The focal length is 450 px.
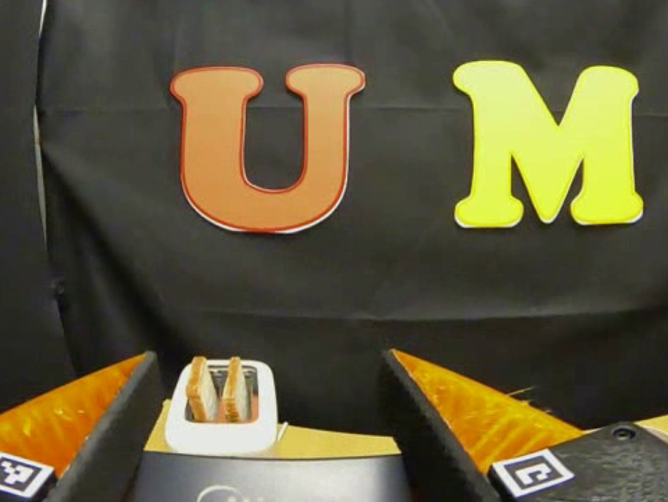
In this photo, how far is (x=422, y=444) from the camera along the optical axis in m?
0.114

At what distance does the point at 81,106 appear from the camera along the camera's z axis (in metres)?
0.616

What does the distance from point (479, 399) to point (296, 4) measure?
0.685 metres

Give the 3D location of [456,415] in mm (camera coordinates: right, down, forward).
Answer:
(37, 56, 121)

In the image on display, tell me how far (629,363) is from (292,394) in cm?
63.8

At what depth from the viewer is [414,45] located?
1.993 feet

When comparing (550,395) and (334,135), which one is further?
(550,395)

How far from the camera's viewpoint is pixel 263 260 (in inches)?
26.82

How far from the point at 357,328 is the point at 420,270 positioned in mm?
144

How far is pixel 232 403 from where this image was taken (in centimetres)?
45.7

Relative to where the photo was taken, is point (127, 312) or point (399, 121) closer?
point (399, 121)

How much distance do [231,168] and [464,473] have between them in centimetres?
62.7

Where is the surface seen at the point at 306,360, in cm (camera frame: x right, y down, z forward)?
(-4.2, 20.9, 71.9)

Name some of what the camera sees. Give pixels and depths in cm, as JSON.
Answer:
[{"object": "white toaster", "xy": [227, 402], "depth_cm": 45.8}]

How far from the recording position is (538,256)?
667 millimetres

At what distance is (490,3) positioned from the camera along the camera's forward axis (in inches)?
22.44

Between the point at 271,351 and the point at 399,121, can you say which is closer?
the point at 399,121

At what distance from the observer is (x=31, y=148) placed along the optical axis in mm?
606
